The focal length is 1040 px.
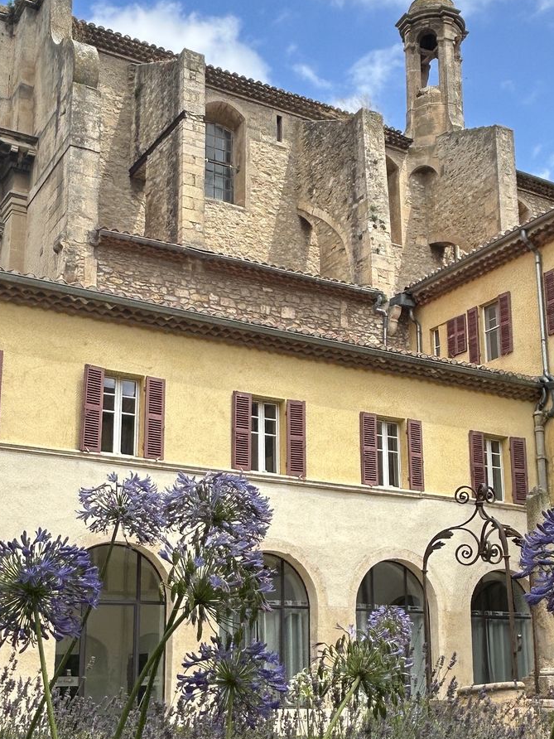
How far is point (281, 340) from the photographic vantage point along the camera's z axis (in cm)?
1878

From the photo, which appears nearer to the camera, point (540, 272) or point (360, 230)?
point (540, 272)

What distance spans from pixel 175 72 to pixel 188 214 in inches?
156

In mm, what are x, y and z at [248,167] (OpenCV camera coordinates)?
(-754, -5414, 28572)

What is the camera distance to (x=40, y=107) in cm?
2629

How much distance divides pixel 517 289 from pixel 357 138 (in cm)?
723

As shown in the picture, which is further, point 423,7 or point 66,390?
point 423,7

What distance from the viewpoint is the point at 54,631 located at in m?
3.97

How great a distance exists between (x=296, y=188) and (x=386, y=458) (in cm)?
1186

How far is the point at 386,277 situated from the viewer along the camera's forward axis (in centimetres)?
2643

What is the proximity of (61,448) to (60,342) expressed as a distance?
1725 millimetres

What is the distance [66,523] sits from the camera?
16114 mm

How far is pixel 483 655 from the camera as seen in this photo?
64.3 ft

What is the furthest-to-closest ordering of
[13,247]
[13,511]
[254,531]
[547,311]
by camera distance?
[13,247]
[547,311]
[13,511]
[254,531]

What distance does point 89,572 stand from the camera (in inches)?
156

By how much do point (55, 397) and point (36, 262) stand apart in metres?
9.67

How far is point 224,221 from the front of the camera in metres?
27.8

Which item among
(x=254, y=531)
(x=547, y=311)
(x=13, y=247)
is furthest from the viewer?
(x=13, y=247)

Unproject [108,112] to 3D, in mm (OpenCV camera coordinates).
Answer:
(-4526, -6901, 28881)

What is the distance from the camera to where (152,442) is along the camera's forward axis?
17.2m

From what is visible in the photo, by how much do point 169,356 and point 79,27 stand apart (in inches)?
562

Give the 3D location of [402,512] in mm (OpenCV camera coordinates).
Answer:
(2380, 2698, 19351)
